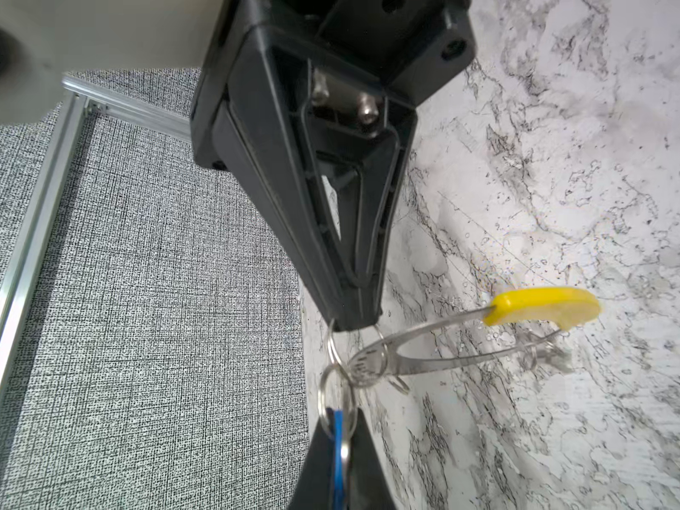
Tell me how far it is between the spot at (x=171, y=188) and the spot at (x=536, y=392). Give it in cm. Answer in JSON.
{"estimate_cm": 73}
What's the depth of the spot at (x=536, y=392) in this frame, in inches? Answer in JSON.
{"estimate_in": 10}
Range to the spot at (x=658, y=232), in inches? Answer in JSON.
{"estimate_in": 8}
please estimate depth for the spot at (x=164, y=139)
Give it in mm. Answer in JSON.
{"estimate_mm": 682}
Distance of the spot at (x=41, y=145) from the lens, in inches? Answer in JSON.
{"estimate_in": 21}
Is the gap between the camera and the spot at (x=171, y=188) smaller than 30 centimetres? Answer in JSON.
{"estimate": false}
